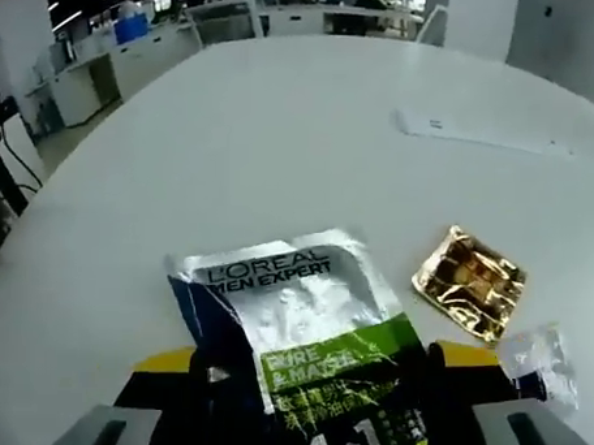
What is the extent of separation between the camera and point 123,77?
1914 millimetres

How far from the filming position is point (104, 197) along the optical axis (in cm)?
21.7

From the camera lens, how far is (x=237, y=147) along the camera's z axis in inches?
9.74

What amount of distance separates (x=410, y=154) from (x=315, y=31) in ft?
6.455

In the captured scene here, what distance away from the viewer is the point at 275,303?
0.122 m

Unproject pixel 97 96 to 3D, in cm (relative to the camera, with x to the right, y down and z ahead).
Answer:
(-235.9, -144.5, 233.1)

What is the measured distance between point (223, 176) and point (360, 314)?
156 mm

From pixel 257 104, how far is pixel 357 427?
32.8 centimetres

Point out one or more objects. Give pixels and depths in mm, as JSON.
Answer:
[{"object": "bench", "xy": [282, 132], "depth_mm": 261}, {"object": "gold packet", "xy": [470, 284], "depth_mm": 134}, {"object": "flat mask sachet", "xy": [308, 340], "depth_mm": 112}]

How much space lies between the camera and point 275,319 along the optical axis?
0.118m

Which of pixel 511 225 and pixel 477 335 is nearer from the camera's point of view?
pixel 477 335

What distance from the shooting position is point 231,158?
236mm

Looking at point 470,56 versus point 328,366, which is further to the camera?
point 470,56

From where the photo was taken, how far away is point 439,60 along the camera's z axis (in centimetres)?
49.0

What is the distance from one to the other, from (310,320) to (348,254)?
0.156 ft

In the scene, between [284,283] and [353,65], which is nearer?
[284,283]

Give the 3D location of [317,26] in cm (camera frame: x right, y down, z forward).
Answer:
(12.6, -142.8, 163.6)

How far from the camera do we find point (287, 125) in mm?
269
